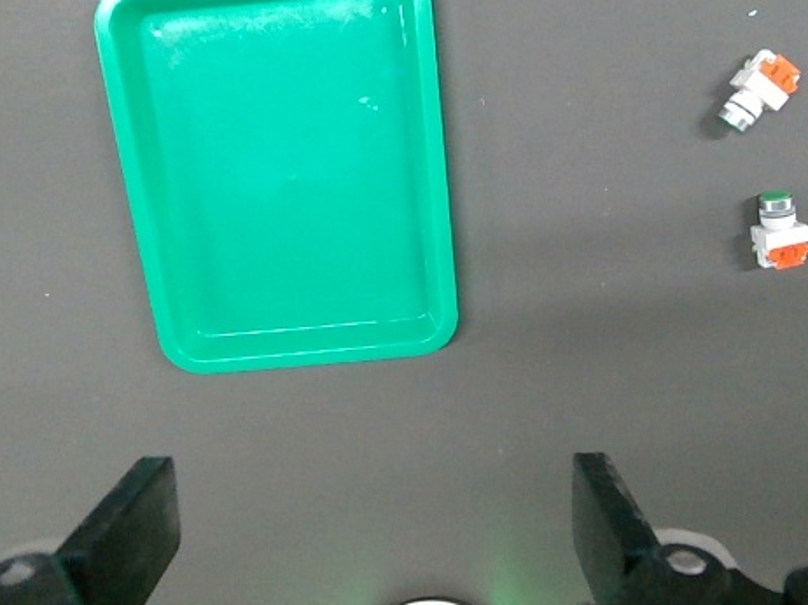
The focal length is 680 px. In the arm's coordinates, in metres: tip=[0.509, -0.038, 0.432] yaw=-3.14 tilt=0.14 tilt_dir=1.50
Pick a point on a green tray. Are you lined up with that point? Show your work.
Green tray: at (284, 165)
Going straight down, the gripper lands at: (412, 200)
Error right in the image ≈ -0.109 m
Error up in the image ≈ 0.032 m
Image right, in the arm's axes = (cos(yaw), sin(yaw)) = (cos(-3.14), sin(-3.14)) = (-1.000, -0.002)
Image up, in the arm's axes = (-sin(yaw), cos(yaw)) = (0.002, -1.000)
Move = error right * image right + error up * image up = -0.109 * (-1.000, -0.002) + 0.032 * (0.002, -1.000) = (0.109, -0.032) m
New position = tip + move = (0.509, -0.038) + (0.109, -0.032) = (0.618, -0.070) m
Length of the move = sqrt(0.109^2 + (-0.032)^2) = 0.114 m
Lined up (within 0.02 m)? 0.114 >= 0.02, so no
